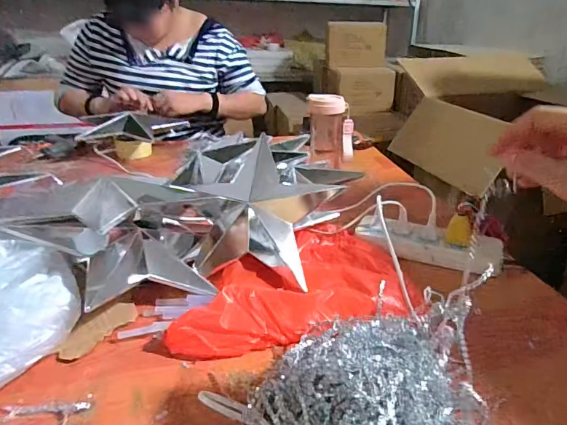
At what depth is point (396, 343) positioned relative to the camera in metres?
0.405

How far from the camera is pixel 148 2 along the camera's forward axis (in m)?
1.244

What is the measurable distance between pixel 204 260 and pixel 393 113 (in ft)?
7.300

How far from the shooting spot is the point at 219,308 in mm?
488

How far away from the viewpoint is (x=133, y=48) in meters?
1.323

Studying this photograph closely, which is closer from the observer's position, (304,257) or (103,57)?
(304,257)

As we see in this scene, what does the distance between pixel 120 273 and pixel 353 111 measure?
203.0cm

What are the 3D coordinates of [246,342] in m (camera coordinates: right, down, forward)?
(-0.039, 0.143, 0.478)

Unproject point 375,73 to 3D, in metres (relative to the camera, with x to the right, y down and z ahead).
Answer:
(0.518, -0.780, 2.302)

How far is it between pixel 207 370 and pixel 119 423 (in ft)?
0.299

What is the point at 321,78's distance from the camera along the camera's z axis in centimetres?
279.8

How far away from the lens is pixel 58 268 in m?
0.497

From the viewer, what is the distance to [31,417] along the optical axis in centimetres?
41.2

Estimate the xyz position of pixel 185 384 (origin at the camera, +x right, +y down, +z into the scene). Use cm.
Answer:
(-9.5, 17.1, 43.7)

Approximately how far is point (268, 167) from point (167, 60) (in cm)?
87.0

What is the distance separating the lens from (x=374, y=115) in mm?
2407

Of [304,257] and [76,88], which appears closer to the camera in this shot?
[304,257]

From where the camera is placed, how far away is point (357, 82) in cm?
228.7

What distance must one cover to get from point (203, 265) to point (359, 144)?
2.449ft

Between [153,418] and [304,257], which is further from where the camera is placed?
[304,257]

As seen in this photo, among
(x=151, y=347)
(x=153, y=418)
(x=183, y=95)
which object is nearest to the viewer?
(x=153, y=418)

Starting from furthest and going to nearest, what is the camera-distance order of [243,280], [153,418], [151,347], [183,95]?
[183,95] > [243,280] > [151,347] > [153,418]

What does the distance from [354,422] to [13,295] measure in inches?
13.83
